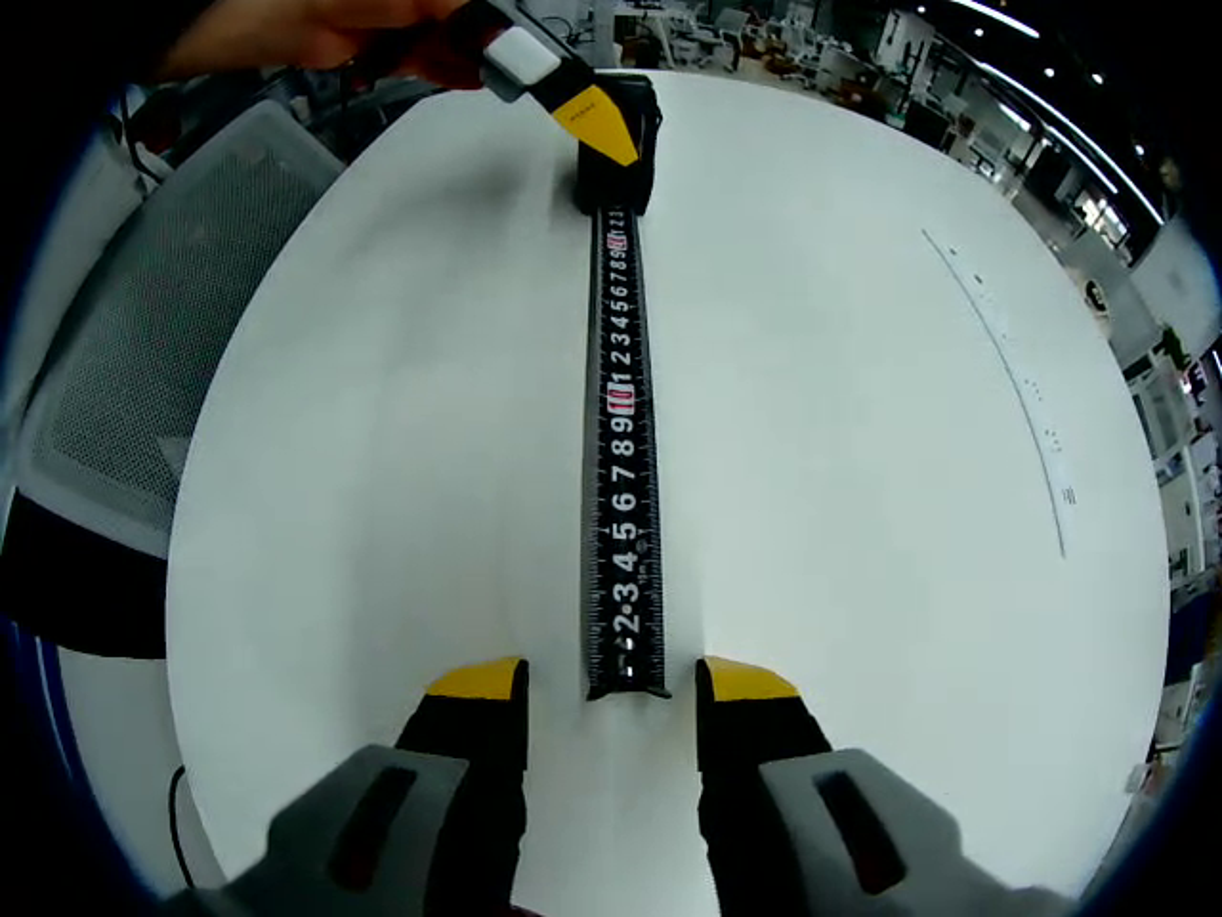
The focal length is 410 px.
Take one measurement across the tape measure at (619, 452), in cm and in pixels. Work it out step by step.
Actual span ≈ 2.4 cm
Opposite edges: (587, 454), (656, 450)
Apparent span = √((656 − 587)² + (454 − 450)²) = 69 px
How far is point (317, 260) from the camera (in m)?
0.207
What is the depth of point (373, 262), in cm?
20.0
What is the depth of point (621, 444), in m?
0.143
